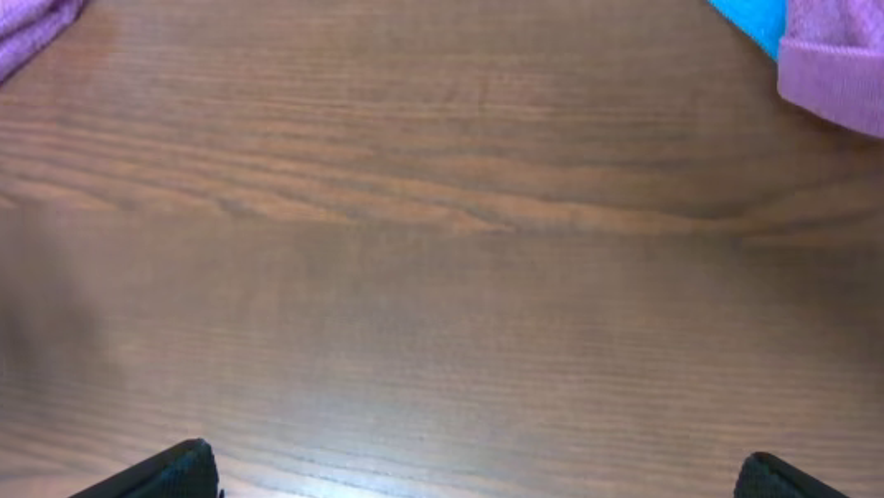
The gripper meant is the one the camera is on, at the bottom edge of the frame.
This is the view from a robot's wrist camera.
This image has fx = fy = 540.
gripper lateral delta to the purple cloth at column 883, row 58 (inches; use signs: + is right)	+9.0
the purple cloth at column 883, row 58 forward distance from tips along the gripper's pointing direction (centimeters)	25.6
